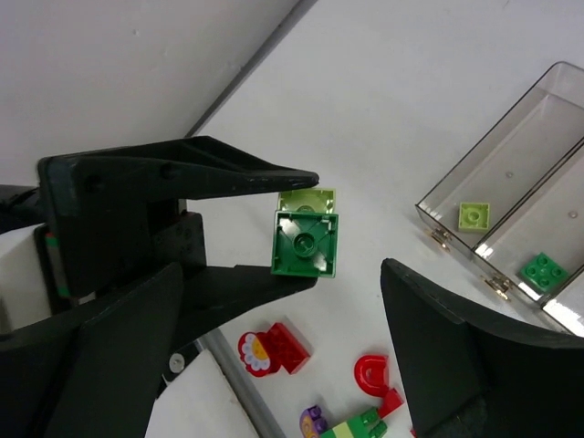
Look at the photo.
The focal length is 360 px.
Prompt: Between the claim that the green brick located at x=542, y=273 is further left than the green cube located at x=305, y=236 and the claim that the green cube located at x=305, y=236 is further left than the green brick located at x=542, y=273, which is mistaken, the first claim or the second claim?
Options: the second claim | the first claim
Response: the first claim

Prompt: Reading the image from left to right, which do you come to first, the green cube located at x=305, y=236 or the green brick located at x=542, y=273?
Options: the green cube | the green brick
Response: the green cube

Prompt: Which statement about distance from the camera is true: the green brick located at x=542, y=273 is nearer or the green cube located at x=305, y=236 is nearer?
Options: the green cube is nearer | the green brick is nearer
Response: the green cube is nearer

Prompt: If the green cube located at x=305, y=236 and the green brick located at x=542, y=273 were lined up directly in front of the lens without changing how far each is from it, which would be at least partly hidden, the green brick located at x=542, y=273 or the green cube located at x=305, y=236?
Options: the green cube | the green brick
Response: the green brick

